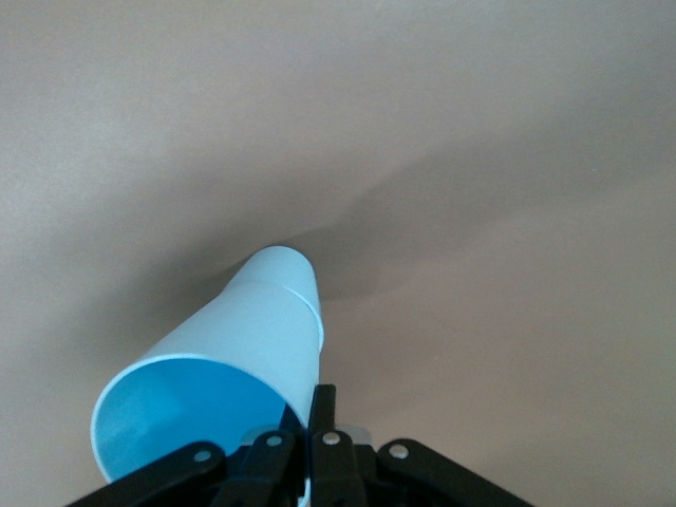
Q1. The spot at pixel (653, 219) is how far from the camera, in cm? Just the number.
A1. 31.2

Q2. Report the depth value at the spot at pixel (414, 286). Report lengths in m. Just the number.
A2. 0.336

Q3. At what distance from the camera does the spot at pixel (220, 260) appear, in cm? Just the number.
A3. 32.8

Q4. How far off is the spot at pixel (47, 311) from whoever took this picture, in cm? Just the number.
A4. 33.8

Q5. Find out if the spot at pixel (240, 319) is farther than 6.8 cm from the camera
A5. yes

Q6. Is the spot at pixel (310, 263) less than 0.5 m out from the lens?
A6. yes

